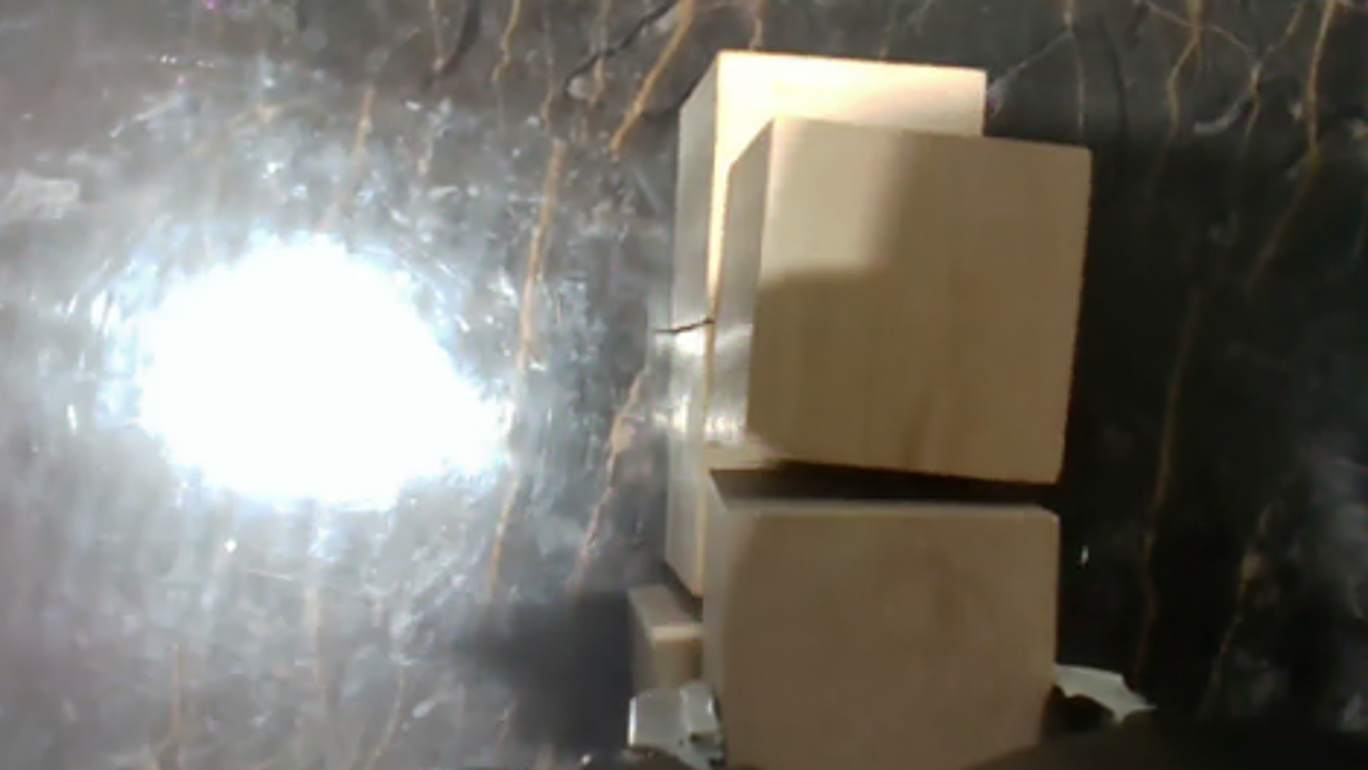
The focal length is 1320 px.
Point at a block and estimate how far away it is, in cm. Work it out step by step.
Location: (902, 231)
Edge pixels: (880, 469), (914, 132)
Size in the image = √((914 - 880)² + (469 - 132)²) = 339 px
Physical size ≈ 5.0 cm
Distance = focal length × physical size / size in the image = 1320 × 5.0 / 339 = 19.5 cm
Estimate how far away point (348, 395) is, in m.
0.280
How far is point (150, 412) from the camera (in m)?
0.276
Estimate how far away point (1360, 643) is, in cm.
30.8
